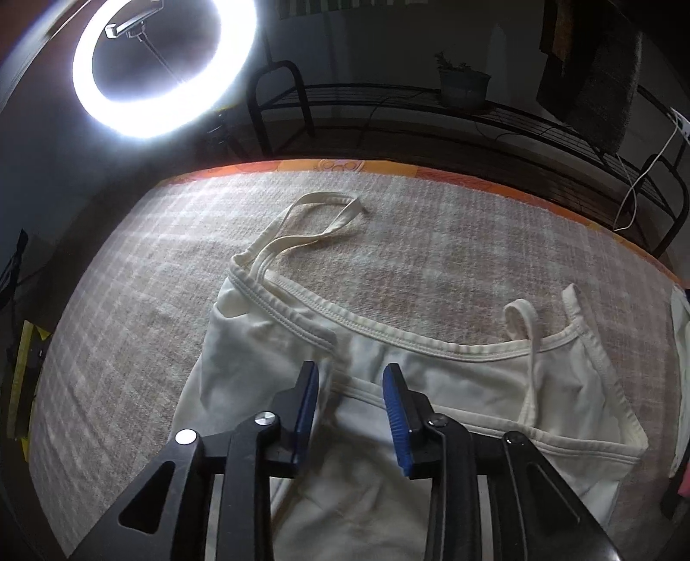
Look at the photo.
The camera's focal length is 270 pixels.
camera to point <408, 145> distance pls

about 80.0 cm

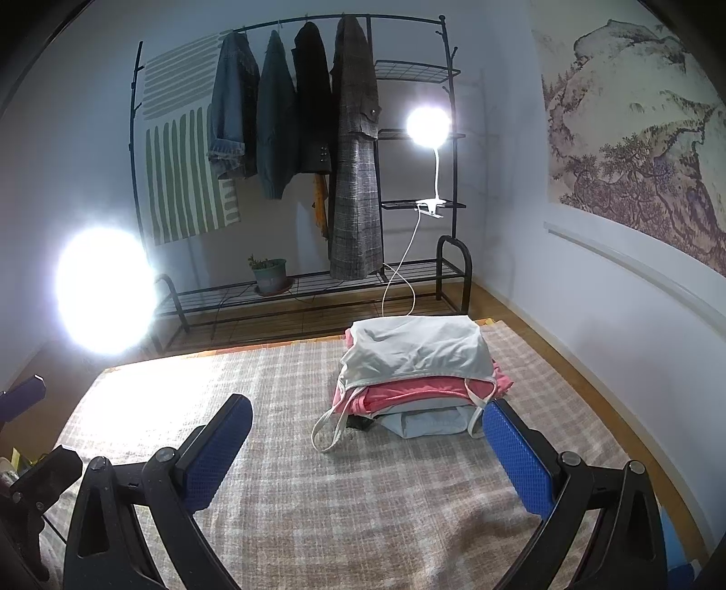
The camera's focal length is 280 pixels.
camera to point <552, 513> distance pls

about 4.3 cm

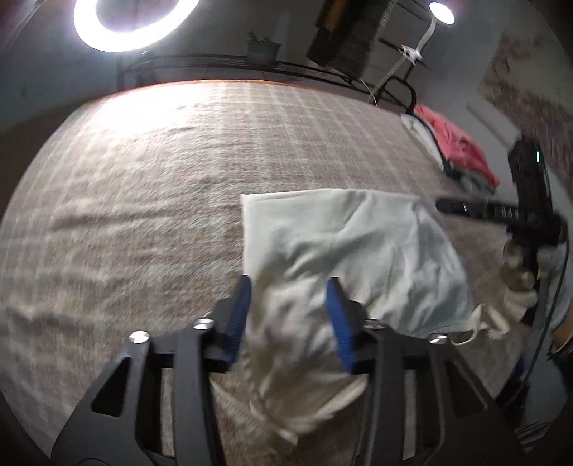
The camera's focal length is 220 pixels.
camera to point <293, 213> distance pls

about 18.2 cm

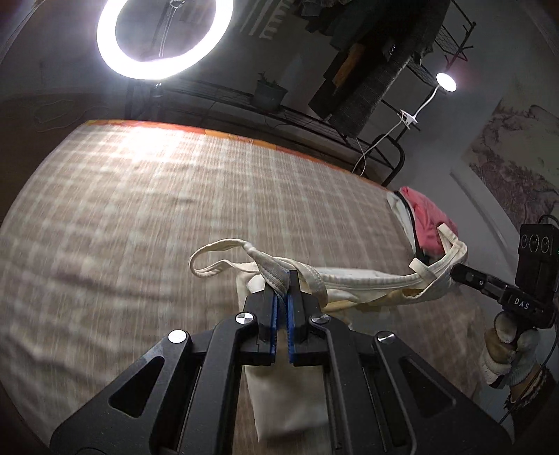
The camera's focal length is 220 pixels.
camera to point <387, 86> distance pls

about 65.7 cm

